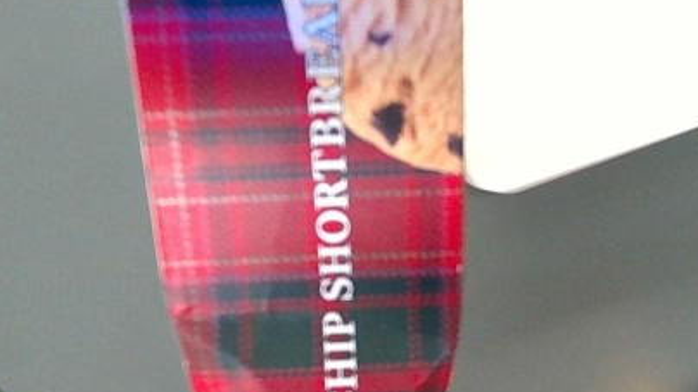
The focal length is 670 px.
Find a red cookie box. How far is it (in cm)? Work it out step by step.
Pixel: (315, 299)
Edge pixels: (166, 297), (462, 293)
Span in the image = sqrt((462 - 166)^2 + (297 - 293)^2) = 296 px
Real span ≈ 3.7 cm
Distance = focal length * real span / span in the image = 670 * 3.7 / 296 = 8.4 cm
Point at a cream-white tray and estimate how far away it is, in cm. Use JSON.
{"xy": [679, 4], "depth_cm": 49.3}
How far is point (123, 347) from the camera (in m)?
0.581
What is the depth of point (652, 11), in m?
0.494
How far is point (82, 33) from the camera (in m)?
0.470
